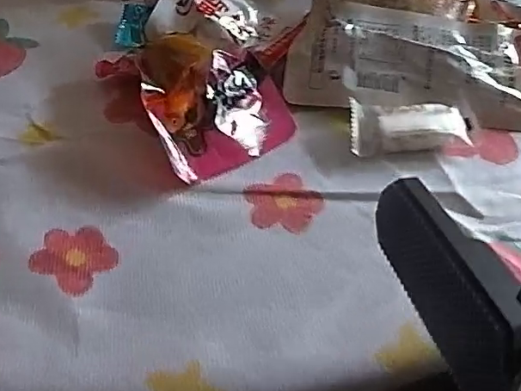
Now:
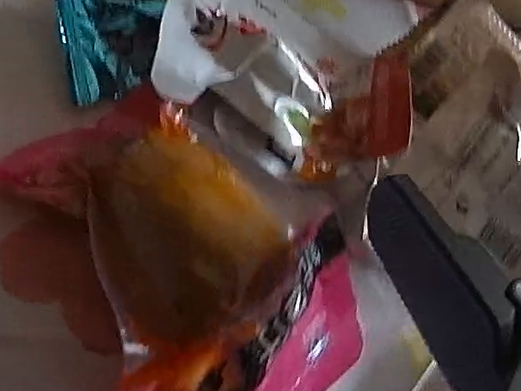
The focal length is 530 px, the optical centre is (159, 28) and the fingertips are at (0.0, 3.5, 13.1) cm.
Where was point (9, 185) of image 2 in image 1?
[105, 77]
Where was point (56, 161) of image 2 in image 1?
[122, 60]
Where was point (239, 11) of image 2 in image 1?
out of view
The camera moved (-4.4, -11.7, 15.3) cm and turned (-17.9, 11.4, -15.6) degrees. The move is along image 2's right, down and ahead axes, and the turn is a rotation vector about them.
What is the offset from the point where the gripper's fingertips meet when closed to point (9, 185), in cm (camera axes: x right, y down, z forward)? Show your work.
Same point in image 1: (105, 77)
Lens distortion: large, but it has little effect on this depth
Corrected for the turn = (105, 77) rotated by (17.9, -11.4, 15.6) degrees = (4, -124)
Parallax in y = -124 − 185 = -309 px
Pixels from centre = -124 − 28 = -152 px
Depth = (focal length × move down − pixels from centre × move ahead) / parallax = (530 × (-11.7) − (-152) × 15.3) / (-309) = (-6201 − (-2325.6)) / (-309) = -3875.4 / (-309) = 12.5 cm
Right of the camera ≈ -3.7 cm
Down from the camera ≈ 3.9 cm
From the fingertips = (right, down, depth) − fingertips = (-3.7, 3.9, 12.5) − (0.0, 3.5, 13.1) = (-3.7, 0.4, -0.6) cm
Between the fingers? maybe
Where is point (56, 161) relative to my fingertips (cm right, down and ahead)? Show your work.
Same point in image 1: (122, 60)
Lens distortion: small
Corrected for the turn = (122, 60) rotated by (17.9, -11.4, 15.6) degrees = (26, -136)
Parallax in y = -136 − 161 = -297 px
Pixels from centre = -136 − 28 = -164 px
Depth = (focal length × move down − pixels from centre × move ahead) / parallax = (530 × (-11.7) − (-164) × 15.3) / (-297) = (-6201 − (-2509.2)) / (-297) = -3691.8 / (-297) = 12.4 cm
Right of the camera = (x − centre x) × depth / focal length = (56 − 159) × 12.4 / 530 = -2.4 cm
Down from the camera = (y − centre y) × depth / focal length = (161 − 28) × 12.4 / 530 = 3.1 cm
From the fingertips = (right, down, depth) − fingertips = (-2.4, 3.1, 12.4) − (0.0, 3.5, 13.1) = (-2.4, -0.4, -0.7) cm
Between the fingers? maybe
